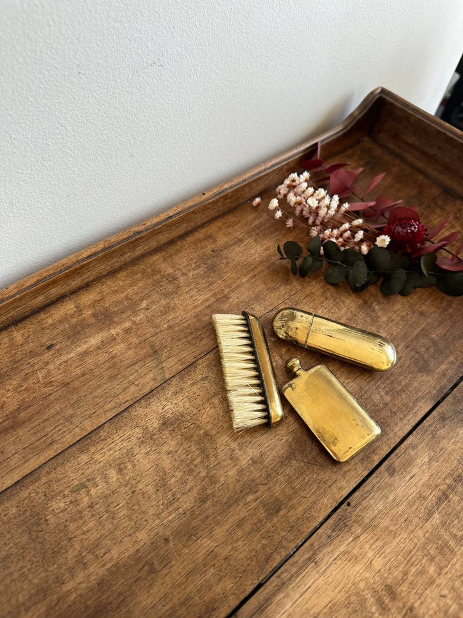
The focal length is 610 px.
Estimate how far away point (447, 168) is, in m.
0.726
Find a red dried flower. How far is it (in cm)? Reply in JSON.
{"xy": [405, 230], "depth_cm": 63.0}
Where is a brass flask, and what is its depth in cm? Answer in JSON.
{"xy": [329, 411], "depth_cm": 53.2}
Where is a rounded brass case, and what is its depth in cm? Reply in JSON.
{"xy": [335, 339], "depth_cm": 56.5}
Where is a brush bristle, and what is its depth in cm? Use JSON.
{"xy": [240, 371], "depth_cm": 55.2}
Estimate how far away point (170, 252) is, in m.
0.641
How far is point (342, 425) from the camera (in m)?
0.527
